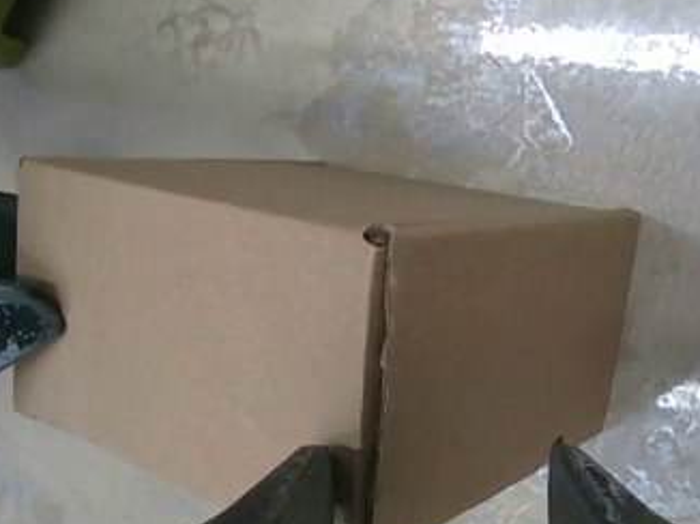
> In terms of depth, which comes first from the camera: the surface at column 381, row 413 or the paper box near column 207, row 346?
The surface at column 381, row 413.
